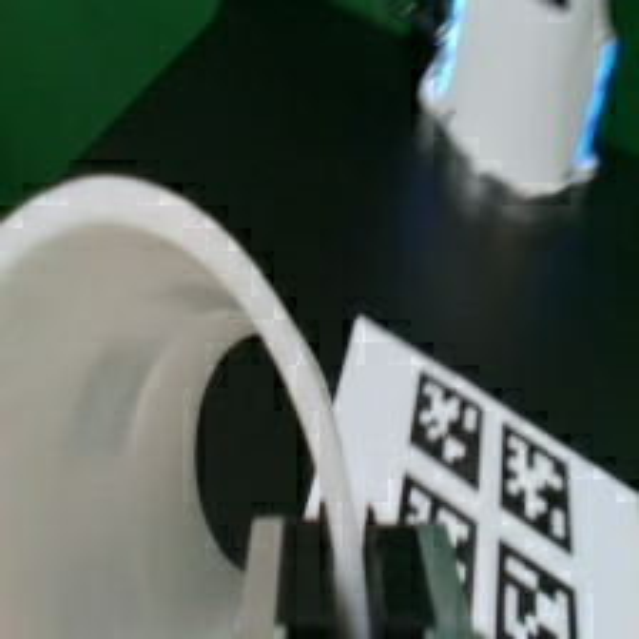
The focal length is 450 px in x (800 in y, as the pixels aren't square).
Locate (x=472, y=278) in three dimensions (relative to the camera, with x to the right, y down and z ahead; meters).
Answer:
(0.134, -0.019, 0.408)

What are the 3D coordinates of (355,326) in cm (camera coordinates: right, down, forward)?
(2.4, 0.5, 35.1)

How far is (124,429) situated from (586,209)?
529 millimetres

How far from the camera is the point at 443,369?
34.7 centimetres

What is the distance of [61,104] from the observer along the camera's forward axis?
31.43 inches

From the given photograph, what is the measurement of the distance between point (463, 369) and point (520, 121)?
7.10 inches

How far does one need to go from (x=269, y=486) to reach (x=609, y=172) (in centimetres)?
51.5

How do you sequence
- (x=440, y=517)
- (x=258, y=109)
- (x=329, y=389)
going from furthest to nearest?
(x=258, y=109) → (x=329, y=389) → (x=440, y=517)

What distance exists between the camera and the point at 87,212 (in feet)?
0.238

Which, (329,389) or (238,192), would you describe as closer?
(329,389)

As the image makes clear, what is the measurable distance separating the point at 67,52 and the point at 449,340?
704 millimetres

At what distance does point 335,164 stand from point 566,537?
27.5cm

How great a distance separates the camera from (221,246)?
70mm

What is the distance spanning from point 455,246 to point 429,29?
26.6 centimetres

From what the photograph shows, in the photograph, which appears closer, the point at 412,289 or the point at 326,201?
the point at 412,289

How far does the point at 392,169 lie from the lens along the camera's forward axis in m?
0.471

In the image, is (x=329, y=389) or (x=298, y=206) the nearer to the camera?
(x=329, y=389)

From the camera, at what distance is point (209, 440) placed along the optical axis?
0.919 feet

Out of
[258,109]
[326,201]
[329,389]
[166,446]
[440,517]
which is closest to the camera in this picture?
[166,446]

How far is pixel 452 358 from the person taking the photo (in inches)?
13.96

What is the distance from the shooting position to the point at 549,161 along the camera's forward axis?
456 millimetres

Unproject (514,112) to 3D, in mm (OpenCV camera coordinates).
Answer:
(187, -111, 443)

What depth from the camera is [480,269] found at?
1.368ft
